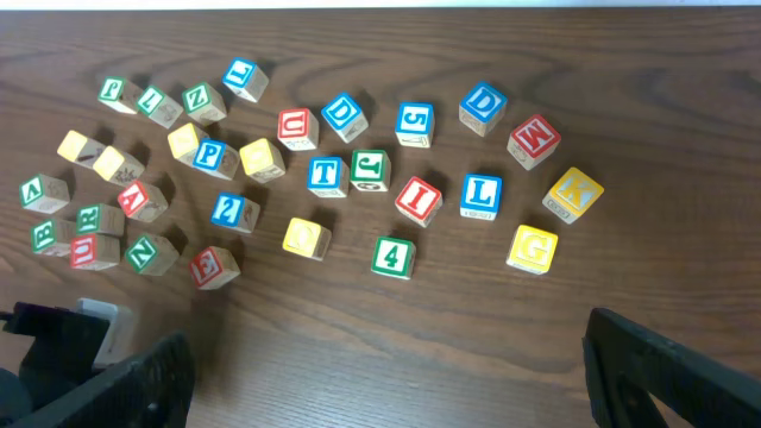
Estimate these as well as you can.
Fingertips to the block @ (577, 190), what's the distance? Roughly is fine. 265 millimeters
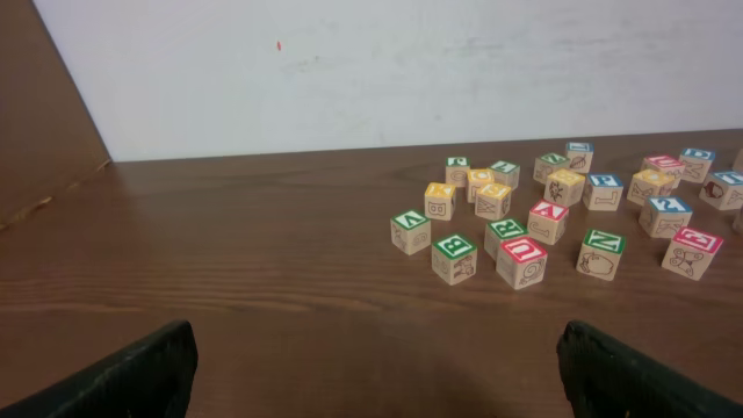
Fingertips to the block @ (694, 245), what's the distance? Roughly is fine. 341 millimeters
